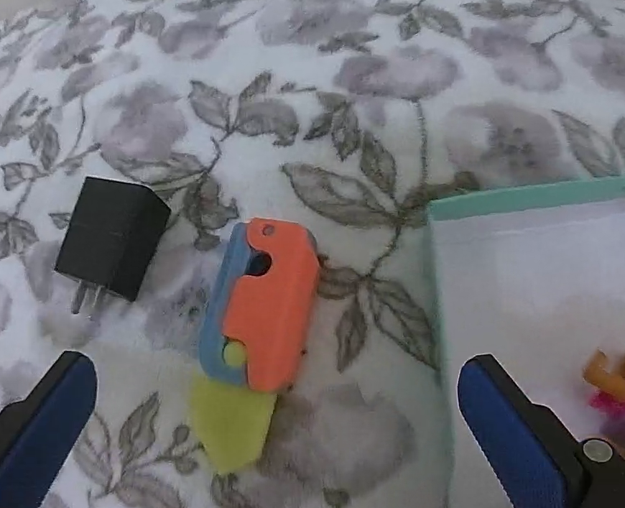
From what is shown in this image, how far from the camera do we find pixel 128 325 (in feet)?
0.639

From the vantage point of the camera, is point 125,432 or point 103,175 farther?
point 103,175

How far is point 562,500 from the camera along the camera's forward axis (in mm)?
62

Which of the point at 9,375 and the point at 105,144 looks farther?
the point at 105,144

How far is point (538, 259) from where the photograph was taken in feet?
0.584

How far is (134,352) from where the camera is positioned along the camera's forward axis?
0.189 metres

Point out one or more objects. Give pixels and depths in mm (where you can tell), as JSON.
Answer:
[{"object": "black plug adapter", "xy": [112, 248], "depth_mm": 182}, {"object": "teal-rimmed white tray", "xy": [445, 295]}]

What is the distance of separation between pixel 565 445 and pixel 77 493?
197 mm

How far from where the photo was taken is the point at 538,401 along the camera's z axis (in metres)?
0.156

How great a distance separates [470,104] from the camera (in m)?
0.215

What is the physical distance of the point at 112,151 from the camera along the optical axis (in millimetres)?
236

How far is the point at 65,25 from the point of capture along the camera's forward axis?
0.317m

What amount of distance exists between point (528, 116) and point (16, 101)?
364mm

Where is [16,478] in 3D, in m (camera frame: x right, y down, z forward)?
(-0.054, 0.044, 0.062)

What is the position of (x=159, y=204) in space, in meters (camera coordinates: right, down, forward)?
(-0.073, -0.023, 0.201)

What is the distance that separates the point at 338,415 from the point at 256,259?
7.2cm

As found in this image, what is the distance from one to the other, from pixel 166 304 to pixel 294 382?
7.0 centimetres

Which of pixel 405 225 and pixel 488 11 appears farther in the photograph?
pixel 488 11
